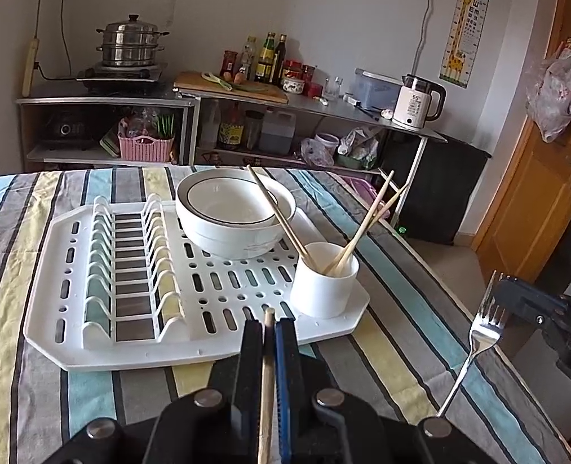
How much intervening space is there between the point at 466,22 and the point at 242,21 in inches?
50.69

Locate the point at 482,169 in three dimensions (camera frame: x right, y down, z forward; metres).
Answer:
(1.230, -0.388, 1.886)

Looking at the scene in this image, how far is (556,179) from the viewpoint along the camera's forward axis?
1306 millimetres

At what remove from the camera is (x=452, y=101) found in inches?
72.12

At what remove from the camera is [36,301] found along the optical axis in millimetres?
295

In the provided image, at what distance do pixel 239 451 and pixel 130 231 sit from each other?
43.3 centimetres

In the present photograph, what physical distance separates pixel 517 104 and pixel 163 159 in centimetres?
197.2

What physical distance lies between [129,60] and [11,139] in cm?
56.7

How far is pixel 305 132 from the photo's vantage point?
1.785m

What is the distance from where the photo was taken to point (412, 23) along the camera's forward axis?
1.536m

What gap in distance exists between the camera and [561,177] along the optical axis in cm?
126.6

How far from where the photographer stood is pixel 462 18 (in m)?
1.538

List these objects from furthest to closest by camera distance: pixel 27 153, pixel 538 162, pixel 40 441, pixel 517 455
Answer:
pixel 538 162 > pixel 27 153 > pixel 517 455 > pixel 40 441

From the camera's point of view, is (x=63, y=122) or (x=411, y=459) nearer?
(x=411, y=459)

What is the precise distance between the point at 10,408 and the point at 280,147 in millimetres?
1587

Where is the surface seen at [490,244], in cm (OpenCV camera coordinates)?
(131.5, 7.2, 194.1)

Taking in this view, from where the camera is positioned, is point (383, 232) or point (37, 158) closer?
point (383, 232)

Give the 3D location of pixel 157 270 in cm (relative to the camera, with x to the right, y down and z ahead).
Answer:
(-14.6, 4.4, 37.6)

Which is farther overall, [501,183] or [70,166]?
[501,183]

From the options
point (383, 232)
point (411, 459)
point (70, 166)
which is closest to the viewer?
point (411, 459)

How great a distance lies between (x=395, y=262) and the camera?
536 millimetres

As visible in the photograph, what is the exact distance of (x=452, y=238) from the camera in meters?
2.138

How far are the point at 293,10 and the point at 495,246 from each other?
1.746 meters
